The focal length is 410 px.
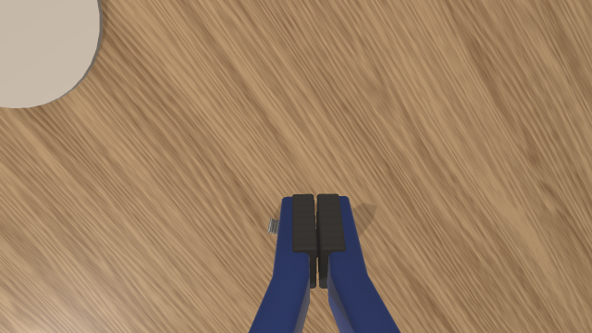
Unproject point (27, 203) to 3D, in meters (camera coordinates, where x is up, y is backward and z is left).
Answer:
(-0.022, -0.243, 0.161)

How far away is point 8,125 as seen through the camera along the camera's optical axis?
23.1 cm

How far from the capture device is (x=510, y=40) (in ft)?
0.745

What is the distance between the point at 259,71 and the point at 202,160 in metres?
0.062

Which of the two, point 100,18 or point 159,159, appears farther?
point 159,159

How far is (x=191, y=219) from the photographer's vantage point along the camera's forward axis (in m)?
0.249

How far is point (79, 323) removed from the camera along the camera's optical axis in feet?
0.870

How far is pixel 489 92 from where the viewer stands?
23.4 centimetres

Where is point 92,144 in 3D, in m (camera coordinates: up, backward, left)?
(0.013, -0.236, 0.118)

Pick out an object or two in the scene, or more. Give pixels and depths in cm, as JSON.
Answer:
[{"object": "coaster", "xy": [46, 48], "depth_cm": 21.8}]

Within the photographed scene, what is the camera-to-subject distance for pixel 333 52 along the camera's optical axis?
8.90 inches

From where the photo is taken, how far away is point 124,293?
261 millimetres

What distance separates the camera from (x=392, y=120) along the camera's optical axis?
9.32 inches

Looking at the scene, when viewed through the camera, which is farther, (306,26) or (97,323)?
(97,323)

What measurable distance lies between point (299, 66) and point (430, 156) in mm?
95

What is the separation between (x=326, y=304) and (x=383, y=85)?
0.145 metres

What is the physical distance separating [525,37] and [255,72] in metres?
0.152

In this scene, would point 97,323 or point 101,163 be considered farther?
point 97,323
